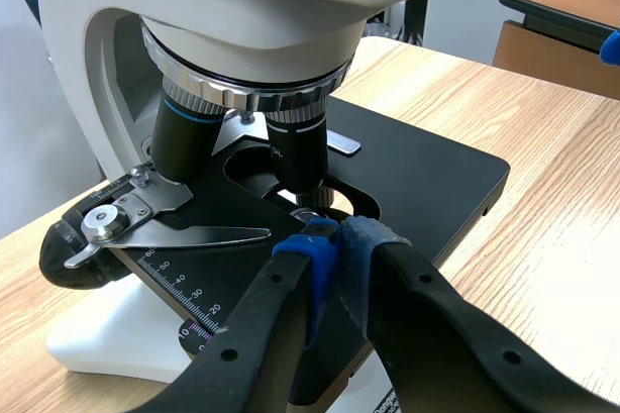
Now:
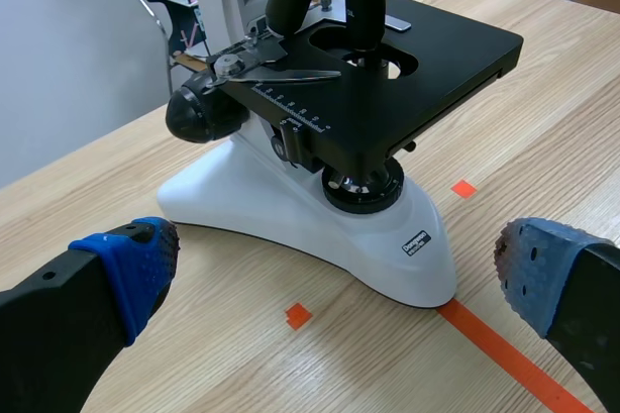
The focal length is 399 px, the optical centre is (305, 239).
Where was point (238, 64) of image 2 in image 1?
[119, 220]
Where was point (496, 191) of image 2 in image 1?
[467, 294]
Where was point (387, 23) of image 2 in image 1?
[329, 145]
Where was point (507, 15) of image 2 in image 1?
[443, 84]
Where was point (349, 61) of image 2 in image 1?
[279, 192]
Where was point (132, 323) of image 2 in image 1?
on the gripper
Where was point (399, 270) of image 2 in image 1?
out of view
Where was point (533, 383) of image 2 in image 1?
out of view
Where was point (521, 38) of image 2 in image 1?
[507, 166]
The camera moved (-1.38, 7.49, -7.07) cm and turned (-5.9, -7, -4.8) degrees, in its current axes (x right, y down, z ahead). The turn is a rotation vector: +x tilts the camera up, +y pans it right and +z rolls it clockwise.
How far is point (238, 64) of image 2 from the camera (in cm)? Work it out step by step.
Same point in image 1: (119, 220)
Lens distortion: small
With the camera's turn undone = (119, 220) rotated by (5.9, 7, 4.8) degrees = (177, 167)
Disparity in y = 167 - 64 = 103 px
Pixels from centre = 167 - 239 = -72 px
Depth = (focal length · move down - pixels from centre · move ahead) / disparity = (399 · 7.49 - (-72) · (-7.07)) / 103 = (2988.51 - 509.04) / 103 = 2479.47 / 103 = 24.1 cm
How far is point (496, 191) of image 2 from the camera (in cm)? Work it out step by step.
Same point in image 1: (467, 294)
Lens distortion: small
With the camera's turn undone = (467, 294) rotated by (5.9, 7, 4.8) degrees = (521, 271)
Disparity in y = 271 - 191 = 80 px
Pixels from centre = 271 - 239 = 32 px
Depth = (focal length · move down - pixels from centre · move ahead) / disparity = (399 · 7.49 - 32 · (-7.07)) / 80 = (2988.51 - (-226.24)) / 80 = 3214.75 / 80 = 40.2 cm
